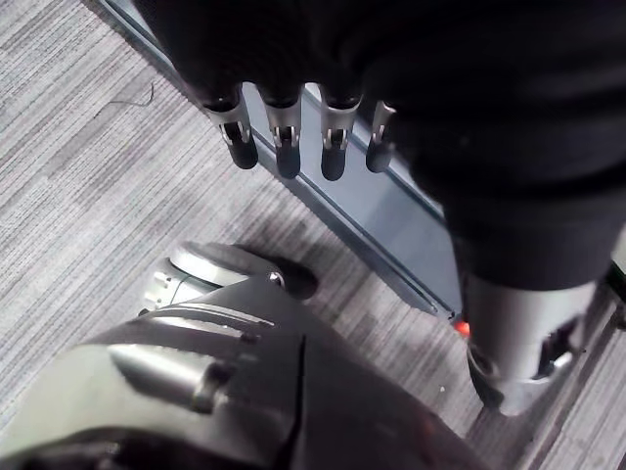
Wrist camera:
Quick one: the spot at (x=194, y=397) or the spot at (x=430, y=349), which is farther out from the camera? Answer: The spot at (x=430, y=349).
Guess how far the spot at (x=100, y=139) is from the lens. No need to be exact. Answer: 0.53 meters.
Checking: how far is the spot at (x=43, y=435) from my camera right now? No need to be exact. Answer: 0.09 meters.
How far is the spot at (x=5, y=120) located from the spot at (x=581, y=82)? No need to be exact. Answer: 0.76 meters.
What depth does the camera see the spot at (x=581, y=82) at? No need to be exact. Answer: 0.05 meters.
